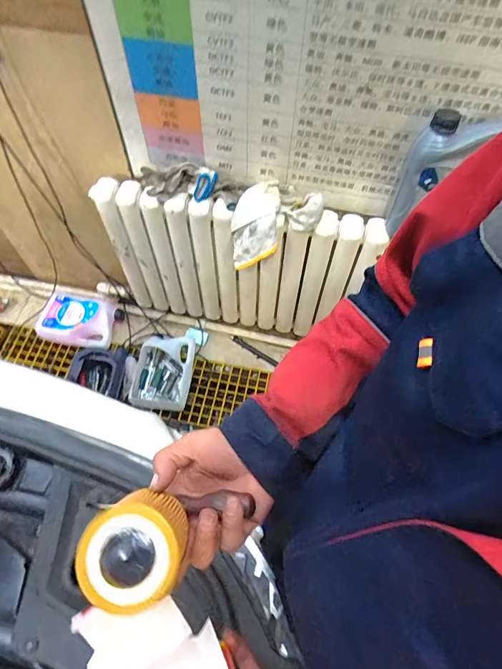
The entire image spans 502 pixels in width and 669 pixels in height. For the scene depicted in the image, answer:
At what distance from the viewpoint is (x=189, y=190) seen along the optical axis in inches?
43.89

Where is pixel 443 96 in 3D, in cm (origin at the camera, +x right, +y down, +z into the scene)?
(38.8, -48.2, 81.4)

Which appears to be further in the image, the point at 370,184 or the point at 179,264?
the point at 179,264

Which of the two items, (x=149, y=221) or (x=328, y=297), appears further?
(x=328, y=297)

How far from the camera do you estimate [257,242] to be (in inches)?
42.74

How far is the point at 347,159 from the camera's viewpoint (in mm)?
990

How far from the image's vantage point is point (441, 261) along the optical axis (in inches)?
9.99

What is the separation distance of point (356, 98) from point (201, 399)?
1.124 meters

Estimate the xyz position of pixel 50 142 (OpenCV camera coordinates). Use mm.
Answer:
(-563, -539, 1129)

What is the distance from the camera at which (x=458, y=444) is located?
0.214m

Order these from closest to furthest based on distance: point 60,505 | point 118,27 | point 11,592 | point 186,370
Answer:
point 11,592 < point 60,505 < point 118,27 < point 186,370

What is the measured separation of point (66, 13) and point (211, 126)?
0.365 m

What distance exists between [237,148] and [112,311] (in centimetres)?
94.3

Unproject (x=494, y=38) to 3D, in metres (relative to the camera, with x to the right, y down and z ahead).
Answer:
(0.432, -0.524, 0.713)

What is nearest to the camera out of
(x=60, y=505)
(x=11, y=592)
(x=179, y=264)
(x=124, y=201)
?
(x=11, y=592)

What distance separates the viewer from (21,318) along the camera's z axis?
171.0 centimetres

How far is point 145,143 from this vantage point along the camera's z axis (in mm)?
1076

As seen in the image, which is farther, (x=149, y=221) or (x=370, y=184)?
(x=149, y=221)

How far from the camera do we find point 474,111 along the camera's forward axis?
818 millimetres

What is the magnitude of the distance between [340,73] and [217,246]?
1.812ft

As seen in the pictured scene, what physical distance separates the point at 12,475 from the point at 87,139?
889 millimetres

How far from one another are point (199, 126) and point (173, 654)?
40.61 inches

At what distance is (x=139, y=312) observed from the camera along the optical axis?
1.694m
